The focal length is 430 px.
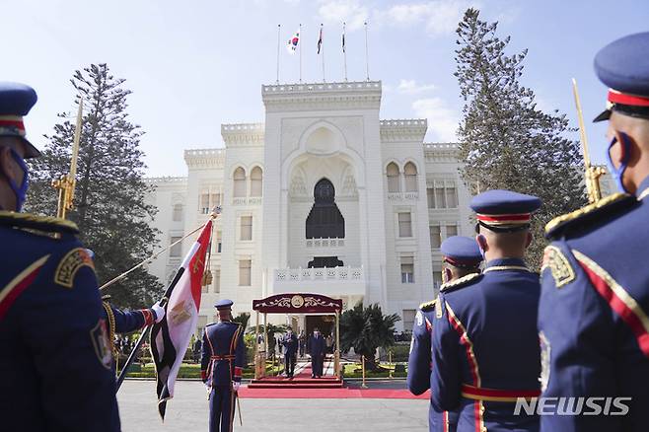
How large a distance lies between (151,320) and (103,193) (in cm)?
2304

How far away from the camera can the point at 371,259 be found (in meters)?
28.4

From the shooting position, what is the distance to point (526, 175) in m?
19.0

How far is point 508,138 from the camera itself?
19.5 metres

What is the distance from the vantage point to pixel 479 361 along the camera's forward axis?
2.17 metres

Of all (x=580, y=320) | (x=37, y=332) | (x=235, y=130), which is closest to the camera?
(x=580, y=320)

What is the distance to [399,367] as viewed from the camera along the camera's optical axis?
1614 centimetres

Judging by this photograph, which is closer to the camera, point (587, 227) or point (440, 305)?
point (587, 227)

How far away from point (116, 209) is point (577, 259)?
26.6 metres

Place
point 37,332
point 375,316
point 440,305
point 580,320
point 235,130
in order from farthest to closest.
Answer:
point 235,130 → point 375,316 → point 440,305 → point 37,332 → point 580,320

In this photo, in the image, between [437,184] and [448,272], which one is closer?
[448,272]

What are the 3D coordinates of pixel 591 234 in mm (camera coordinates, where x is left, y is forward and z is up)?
(-697, 1129, -48)

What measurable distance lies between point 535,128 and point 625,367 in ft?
69.7

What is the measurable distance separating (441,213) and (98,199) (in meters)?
23.2

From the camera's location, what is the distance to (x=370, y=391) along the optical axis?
1252 cm

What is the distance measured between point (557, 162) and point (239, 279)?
20592mm

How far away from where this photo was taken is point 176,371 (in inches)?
171

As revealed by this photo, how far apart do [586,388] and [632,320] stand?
191 mm

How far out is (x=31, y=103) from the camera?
170 centimetres

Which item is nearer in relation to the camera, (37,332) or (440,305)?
(37,332)

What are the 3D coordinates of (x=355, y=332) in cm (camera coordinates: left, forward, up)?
(-115, 1602, -433)

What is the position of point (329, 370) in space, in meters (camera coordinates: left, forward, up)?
(-0.24, 19.00, -6.79)

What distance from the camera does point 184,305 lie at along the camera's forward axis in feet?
15.3
